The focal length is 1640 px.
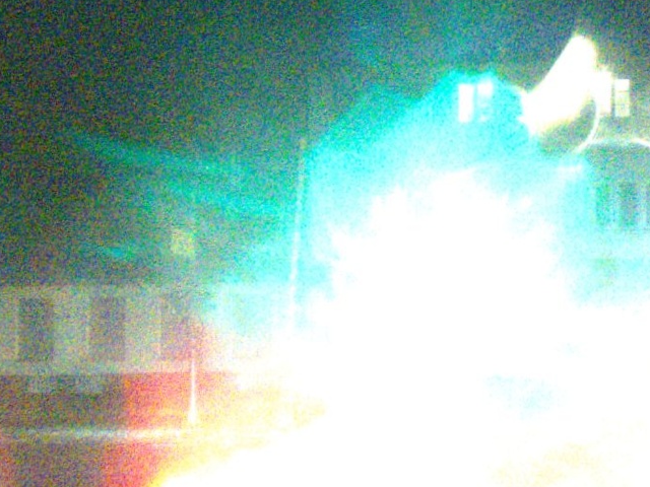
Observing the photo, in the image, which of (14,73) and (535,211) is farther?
(14,73)

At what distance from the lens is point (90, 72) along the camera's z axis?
68741mm

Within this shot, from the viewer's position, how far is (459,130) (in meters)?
50.1

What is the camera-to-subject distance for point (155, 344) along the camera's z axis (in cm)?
5081

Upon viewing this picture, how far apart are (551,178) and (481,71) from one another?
3.83m

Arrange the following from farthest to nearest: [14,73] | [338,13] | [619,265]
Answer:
[14,73] > [338,13] > [619,265]

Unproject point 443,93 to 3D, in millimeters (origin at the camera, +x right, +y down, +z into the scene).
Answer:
(3632, -4344, 50228)

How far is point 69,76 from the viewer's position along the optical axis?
68666 millimetres

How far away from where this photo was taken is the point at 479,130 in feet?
164

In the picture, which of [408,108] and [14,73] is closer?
[408,108]

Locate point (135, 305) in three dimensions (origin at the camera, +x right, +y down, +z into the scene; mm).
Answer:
(-5727, 1839, 50911)

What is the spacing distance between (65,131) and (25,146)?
2.70m

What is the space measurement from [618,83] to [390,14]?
28.7 feet

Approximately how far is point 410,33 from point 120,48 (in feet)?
72.0

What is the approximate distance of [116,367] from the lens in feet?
167

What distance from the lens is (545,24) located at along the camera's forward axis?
51.6 metres

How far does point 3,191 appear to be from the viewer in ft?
229

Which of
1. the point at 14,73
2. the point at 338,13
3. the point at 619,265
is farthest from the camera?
the point at 14,73

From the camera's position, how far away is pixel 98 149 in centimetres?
7267

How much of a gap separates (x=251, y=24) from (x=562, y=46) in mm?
29488

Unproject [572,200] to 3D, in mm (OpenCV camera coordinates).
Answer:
(7405, -1257, 48826)

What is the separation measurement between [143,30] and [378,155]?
2787 cm
